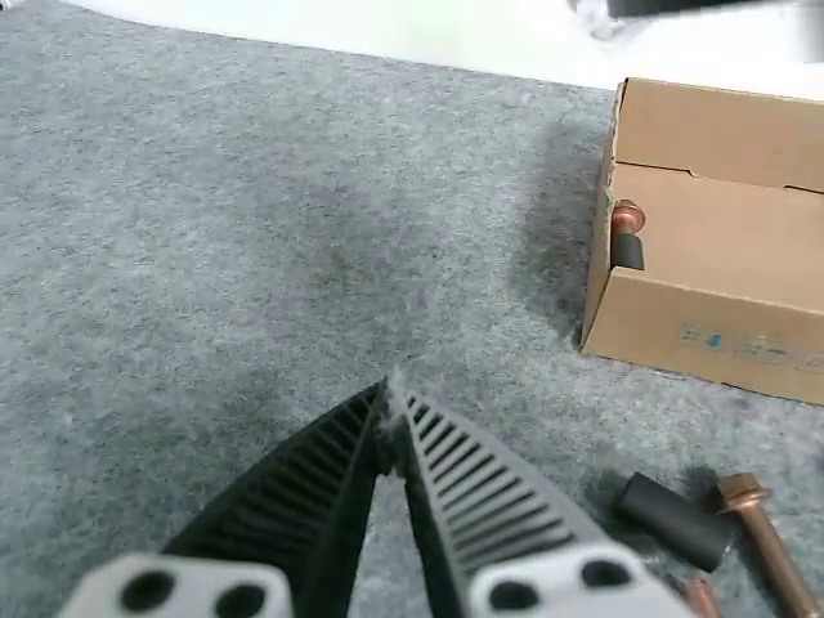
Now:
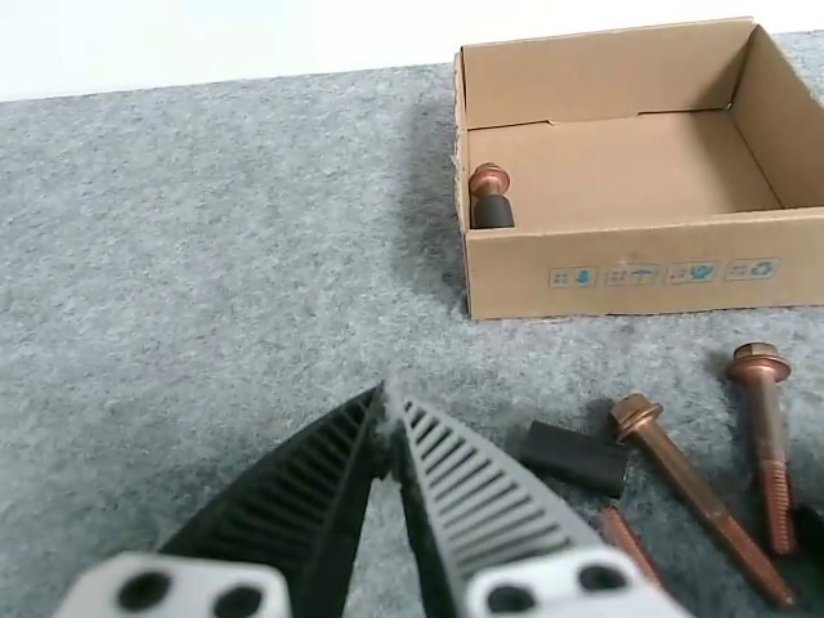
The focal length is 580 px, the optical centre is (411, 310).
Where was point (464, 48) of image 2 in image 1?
[629, 80]
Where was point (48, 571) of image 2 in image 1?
[133, 488]
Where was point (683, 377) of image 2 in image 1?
[792, 468]
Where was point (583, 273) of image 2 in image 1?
[715, 337]
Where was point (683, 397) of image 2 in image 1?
[789, 487]
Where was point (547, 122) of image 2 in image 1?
[689, 173]
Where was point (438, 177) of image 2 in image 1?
[568, 200]
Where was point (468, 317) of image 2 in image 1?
[578, 348]
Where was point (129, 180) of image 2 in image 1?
[264, 131]
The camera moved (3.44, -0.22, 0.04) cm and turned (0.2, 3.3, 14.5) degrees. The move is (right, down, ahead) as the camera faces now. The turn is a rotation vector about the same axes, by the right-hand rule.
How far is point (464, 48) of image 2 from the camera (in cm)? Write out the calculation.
Same point in image 1: (629, 80)
Lens distortion: small
With the camera's turn undone = (629, 80) rotated by (-0.2, -3.3, -14.5) degrees = (529, 44)
Parallax in x = 529 - 464 = 65 px
Pixels from centre = 529 - 411 = 118 px
Depth = (focal length * move right - pixels from centre * move ahead) / parallax = (580 * 3.44 - 118 * 0.04) / 65 = (1995.2 - 4.72) / 65 = 1990.48 / 65 = 30.6 cm
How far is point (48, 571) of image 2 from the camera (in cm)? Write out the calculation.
Same point in image 1: (133, 488)
Lens distortion: small
With the camera's turn undone = (133, 488) rotated by (-0.2, -3.3, -14.5) degrees = (147, 565)
Parallax in x = 147 - 48 = 99 px
Pixels from centre = 147 - 411 = -264 px
Depth = (focal length * move right - pixels from centre * move ahead) / parallax = (580 * 3.44 - (-264) * 0.04) / 99 = (1995.2 - (-10.56)) / 99 = 2005.76 / 99 = 20.3 cm
